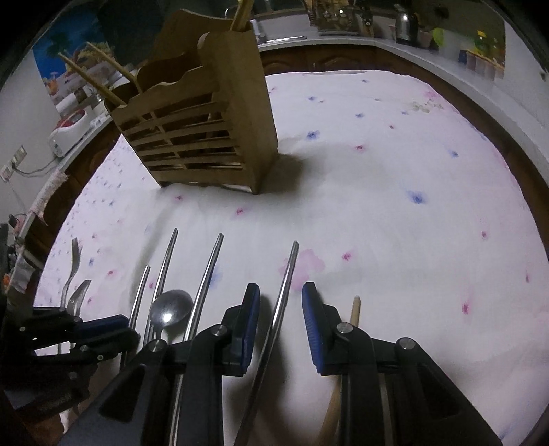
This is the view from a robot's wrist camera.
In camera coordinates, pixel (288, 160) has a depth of 0.199 m.
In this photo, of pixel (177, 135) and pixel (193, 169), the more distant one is pixel (193, 169).
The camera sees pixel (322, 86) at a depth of 0.302 m.
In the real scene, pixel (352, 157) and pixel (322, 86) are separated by 0.223 m, point to point.
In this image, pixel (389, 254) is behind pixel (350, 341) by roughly 0.058 m.
